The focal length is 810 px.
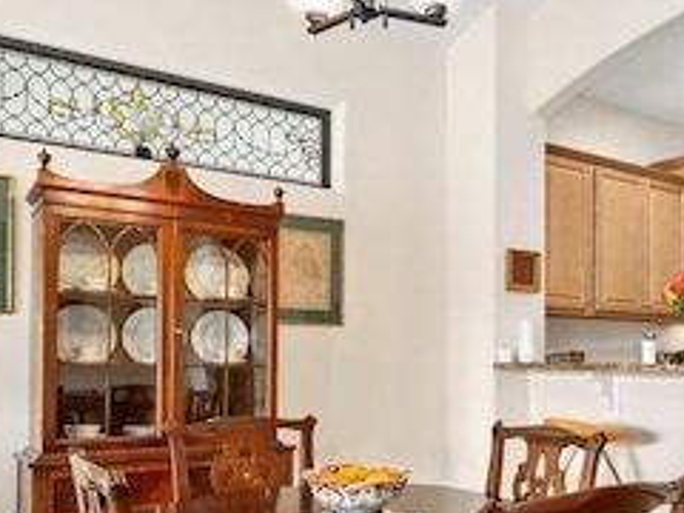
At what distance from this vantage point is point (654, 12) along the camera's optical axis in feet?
11.5

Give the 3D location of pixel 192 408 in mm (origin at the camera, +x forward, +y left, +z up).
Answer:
(3389, 567, -622)

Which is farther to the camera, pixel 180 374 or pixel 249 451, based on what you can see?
pixel 180 374

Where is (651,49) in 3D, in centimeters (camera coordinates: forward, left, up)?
(395, -156, 104)

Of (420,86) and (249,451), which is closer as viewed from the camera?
(249,451)

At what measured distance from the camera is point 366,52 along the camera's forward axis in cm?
419

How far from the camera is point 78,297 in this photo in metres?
3.27

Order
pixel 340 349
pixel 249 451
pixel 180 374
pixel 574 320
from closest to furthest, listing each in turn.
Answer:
1. pixel 249 451
2. pixel 180 374
3. pixel 340 349
4. pixel 574 320

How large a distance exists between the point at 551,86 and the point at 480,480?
204 cm

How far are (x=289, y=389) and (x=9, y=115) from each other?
157 centimetres

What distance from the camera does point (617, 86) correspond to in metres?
4.84

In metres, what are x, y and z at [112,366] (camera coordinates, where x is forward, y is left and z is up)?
(3.29, 0.83, -0.43)

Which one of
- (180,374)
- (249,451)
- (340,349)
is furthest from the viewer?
(340,349)

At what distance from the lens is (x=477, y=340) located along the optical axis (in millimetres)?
4056

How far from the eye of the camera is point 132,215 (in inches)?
128

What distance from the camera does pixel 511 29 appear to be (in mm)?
4173

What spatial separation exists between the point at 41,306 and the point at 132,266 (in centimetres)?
34

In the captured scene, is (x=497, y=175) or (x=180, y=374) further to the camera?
(x=497, y=175)

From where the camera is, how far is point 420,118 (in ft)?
14.2

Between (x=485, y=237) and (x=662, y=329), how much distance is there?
1875mm

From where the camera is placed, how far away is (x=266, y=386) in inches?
136

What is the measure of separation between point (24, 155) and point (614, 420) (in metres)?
2.67

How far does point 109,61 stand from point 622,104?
10.1 ft
